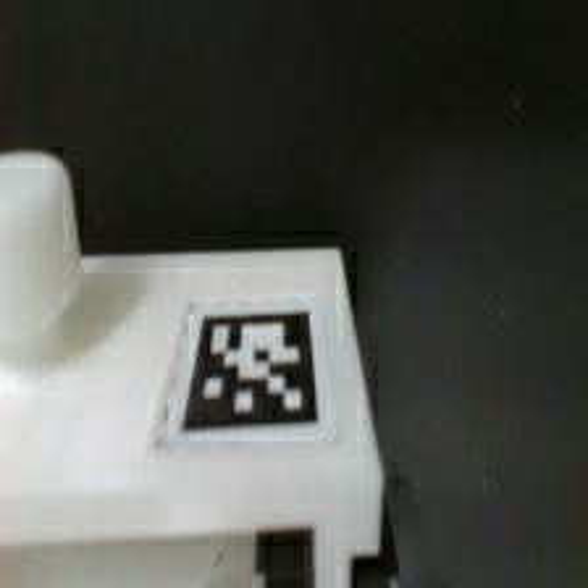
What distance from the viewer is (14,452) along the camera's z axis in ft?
0.195

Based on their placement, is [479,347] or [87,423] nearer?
[87,423]

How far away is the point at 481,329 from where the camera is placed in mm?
106

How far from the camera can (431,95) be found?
0.308 ft

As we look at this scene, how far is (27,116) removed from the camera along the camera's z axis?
0.097m

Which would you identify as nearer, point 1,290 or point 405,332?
point 1,290

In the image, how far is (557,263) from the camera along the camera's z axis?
0.102 metres

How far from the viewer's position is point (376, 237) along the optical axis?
0.332ft

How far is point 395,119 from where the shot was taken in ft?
0.312

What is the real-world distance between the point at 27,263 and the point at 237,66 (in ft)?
0.156

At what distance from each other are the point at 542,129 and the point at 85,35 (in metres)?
0.104

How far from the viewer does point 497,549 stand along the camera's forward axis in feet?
0.395

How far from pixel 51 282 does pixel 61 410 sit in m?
0.014

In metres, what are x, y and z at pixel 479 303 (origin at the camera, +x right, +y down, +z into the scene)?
(0.045, 0.002, 0.104)

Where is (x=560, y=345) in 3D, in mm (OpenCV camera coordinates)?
(67, 8, 106)

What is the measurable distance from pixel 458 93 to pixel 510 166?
0.65 inches

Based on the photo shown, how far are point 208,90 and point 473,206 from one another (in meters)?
0.064

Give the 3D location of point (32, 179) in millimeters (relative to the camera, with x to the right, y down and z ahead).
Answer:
(-45, -11, 71)

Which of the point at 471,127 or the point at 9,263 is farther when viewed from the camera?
the point at 471,127

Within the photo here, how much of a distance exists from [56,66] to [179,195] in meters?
0.031

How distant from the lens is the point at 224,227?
0.101 metres
